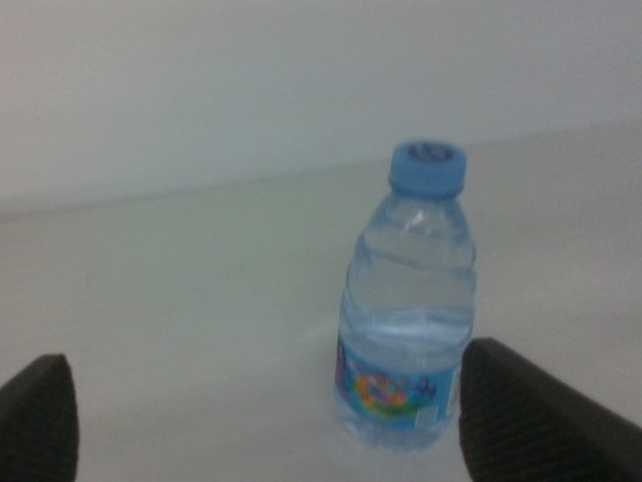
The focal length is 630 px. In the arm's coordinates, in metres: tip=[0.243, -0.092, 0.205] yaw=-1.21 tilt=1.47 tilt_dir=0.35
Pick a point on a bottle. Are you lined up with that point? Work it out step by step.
Bottle: at (406, 312)
Going straight down, the gripper lands: below the image
Error right in the image: about 0.069 m
Error up in the image: about 0.149 m
Image right, in the arm's axes = (cos(yaw), sin(yaw)) = (cos(-1.21), sin(-1.21)) = (0.353, -0.936)
Image up, in the arm's axes = (-sin(yaw), cos(yaw)) = (0.936, 0.353)
Move = error right * image right + error up * image up = 0.069 * (0.353, -0.936) + 0.149 * (0.936, 0.353) = (0.164, -0.012) m
Target = tip + move = (0.243, -0.092) + (0.164, -0.012) = (0.407, -0.104) m
Length of the move = sqrt(0.164^2 + (-0.012)^2) = 0.164 m
Lined up (within 0.02 m)? 0.164 >= 0.02, so no
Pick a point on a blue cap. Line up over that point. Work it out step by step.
Blue cap: at (427, 169)
Going straight down, the gripper lands: below the image
Error right in the image: about 0.071 m
Error up in the image: about 0.153 m
Image right, in the arm's axes = (cos(yaw), sin(yaw)) = (cos(-1.21), sin(-1.21)) = (0.353, -0.936)
Image up, in the arm's axes = (-sin(yaw), cos(yaw)) = (0.936, 0.353)
Move = error right * image right + error up * image up = 0.071 * (0.353, -0.936) + 0.153 * (0.936, 0.353) = (0.168, -0.012) m
Target = tip + move = (0.243, -0.092) + (0.168, -0.012) = (0.411, -0.104) m
Length of the move = sqrt(0.168^2 + (-0.012)^2) = 0.168 m
Already lined up (within 0.02 m)? 0.168 >= 0.02, so no
